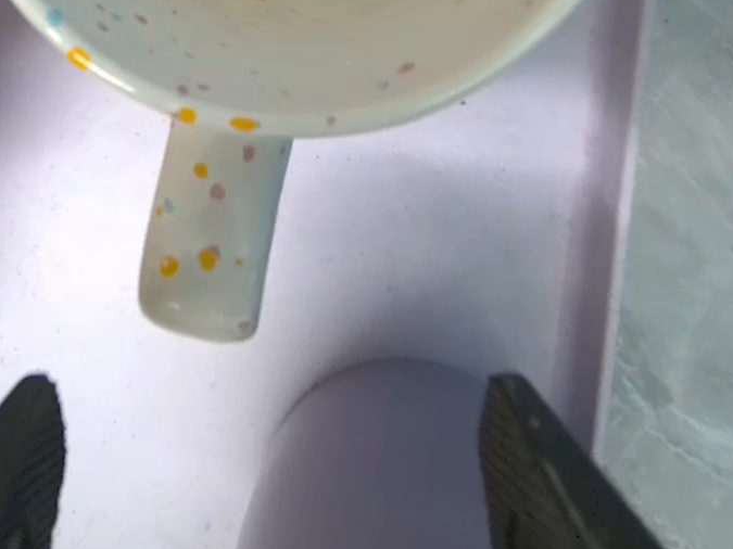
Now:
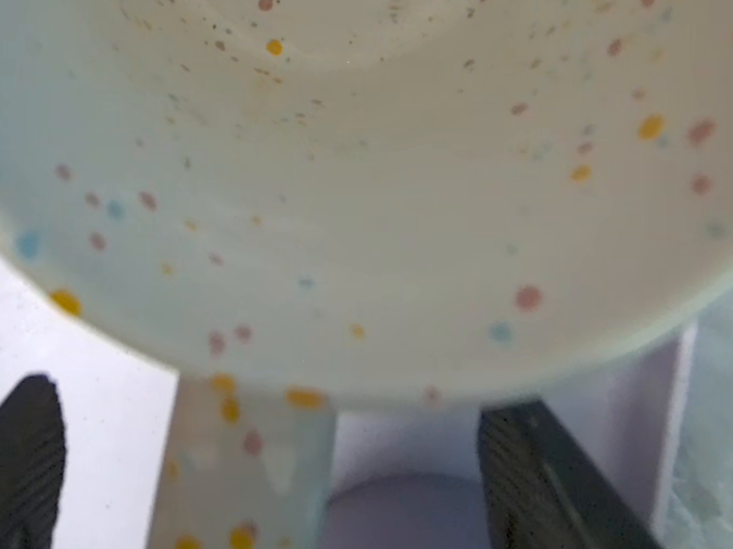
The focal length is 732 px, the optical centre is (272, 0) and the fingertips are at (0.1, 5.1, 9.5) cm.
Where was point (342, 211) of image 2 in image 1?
[292, 47]
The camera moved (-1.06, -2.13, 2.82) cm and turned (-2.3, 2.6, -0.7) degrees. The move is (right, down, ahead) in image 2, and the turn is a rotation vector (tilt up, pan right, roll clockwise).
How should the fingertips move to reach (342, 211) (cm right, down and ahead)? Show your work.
Same point in image 1: (292, 47)
Lens distortion: small
With the camera's turn undone = (292, 47) rotated by (2.3, -2.6, 0.7) degrees = (258, 18)
Shift in y = 18 − 211 = -193 px
Pixels from centre = 18 − 0 = 18 px
Depth = (focal length × move down − pixels from centre × move ahead) / shift = (732 × (-2.13) − 18 × 2.82) / (-193) = (-1559.16 − 50.76) / (-193) = -1609.92 / (-193) = 8.3 cm
Right of the camera = (x − centre x) × depth / focal length = (342 − 272) × 8.3 / 732 = 0.8 cm
Down from the camera = (y − centre y) × depth / focal length = (211 − 0) × 8.3 / 732 = 2.4 cm
Offset = (right, down, depth) − fingertips = (0.8, 2.4, 8.3) − (0.1, 5.1, 9.5) = (0.7, -2.7, -1.2) cm
Between the fingers? no
